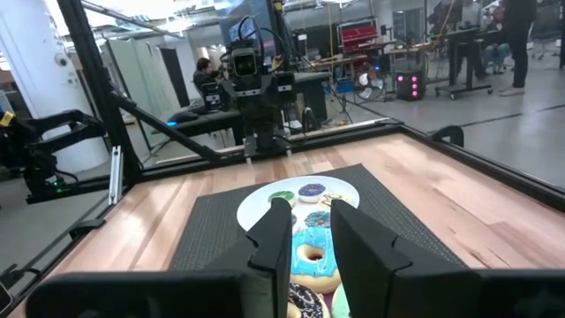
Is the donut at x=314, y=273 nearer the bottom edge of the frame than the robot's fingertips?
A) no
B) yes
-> B
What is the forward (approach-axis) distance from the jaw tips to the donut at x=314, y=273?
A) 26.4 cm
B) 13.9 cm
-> B
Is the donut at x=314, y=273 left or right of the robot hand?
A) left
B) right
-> B
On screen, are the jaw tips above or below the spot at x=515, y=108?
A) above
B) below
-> B
